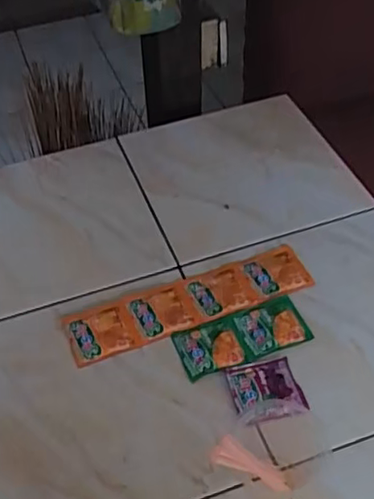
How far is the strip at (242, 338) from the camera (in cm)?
70.6
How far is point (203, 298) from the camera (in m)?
0.73
